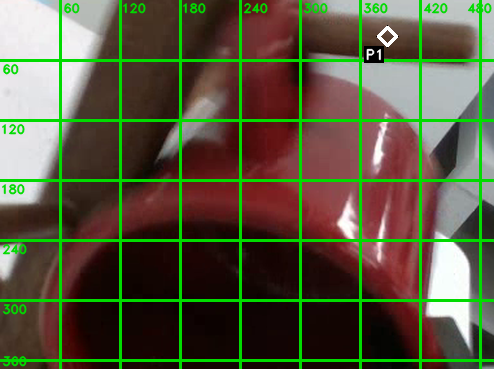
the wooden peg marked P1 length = 3.7 cm.
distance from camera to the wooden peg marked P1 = 16.3 cm.
